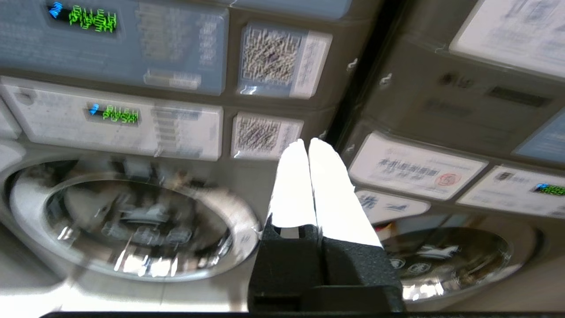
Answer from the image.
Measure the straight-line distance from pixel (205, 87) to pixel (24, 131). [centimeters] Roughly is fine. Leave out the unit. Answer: 29
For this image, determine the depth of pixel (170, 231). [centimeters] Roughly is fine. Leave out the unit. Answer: 70
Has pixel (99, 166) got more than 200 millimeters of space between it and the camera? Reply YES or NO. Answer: YES
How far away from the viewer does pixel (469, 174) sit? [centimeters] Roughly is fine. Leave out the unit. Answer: 47
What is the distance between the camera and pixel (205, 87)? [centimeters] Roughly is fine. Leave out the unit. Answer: 38
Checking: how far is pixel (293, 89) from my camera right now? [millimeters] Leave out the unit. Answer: 392
